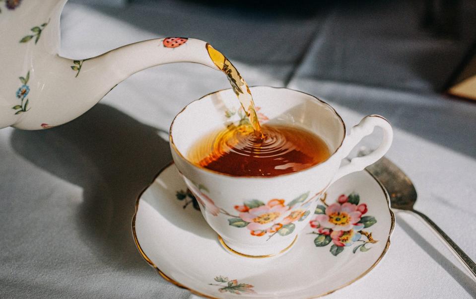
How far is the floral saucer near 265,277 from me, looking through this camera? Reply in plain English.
Approximately 0.287m.
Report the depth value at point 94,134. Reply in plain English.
Maybe 0.406m.
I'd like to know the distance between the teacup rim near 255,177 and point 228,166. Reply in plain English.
0.058m
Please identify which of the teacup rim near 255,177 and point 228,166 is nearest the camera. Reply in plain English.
Should be the teacup rim near 255,177.
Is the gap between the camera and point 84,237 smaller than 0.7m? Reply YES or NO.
YES
